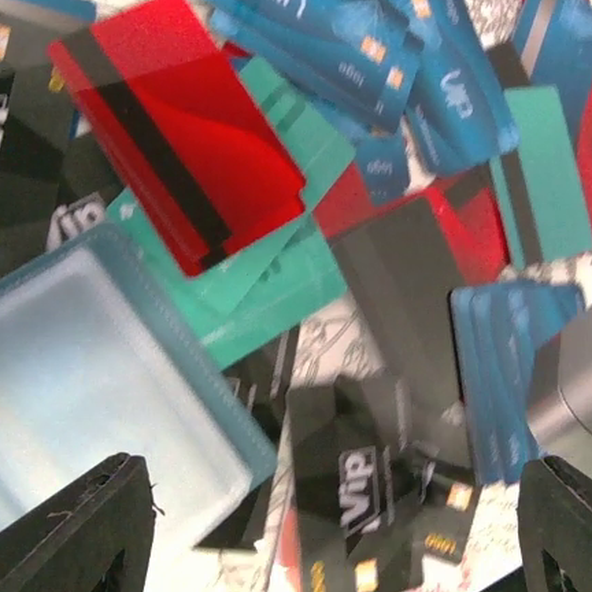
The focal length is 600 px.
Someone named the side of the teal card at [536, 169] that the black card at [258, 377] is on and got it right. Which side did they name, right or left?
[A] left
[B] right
[A] left
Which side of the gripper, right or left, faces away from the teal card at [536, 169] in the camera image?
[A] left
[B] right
[A] left
